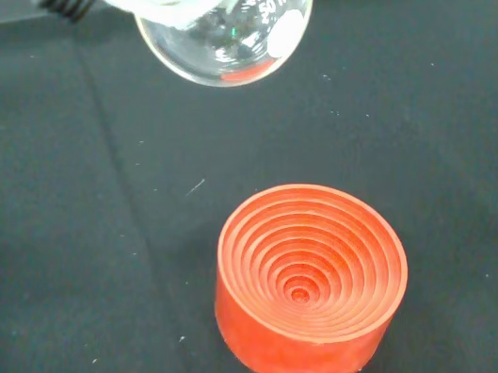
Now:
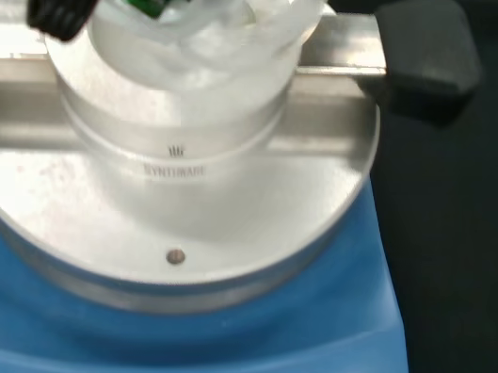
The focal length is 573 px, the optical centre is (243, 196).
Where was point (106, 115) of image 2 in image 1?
out of view
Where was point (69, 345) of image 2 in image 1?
out of view
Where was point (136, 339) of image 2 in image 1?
out of view
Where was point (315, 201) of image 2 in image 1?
out of view
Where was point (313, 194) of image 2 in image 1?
out of view
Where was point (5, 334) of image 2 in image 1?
out of view
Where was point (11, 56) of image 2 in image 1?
out of view
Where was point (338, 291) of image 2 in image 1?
out of view
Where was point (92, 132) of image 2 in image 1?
out of view
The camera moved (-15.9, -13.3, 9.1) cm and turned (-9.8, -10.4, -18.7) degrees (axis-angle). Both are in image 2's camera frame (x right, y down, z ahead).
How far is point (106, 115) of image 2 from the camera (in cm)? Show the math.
Match in image 1: out of view, so can't triangulate
Depth by eye ≈ 16.7 cm
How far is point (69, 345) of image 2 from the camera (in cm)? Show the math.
Match in image 1: out of view, so can't triangulate
Depth by eye ≈ 18.5 cm
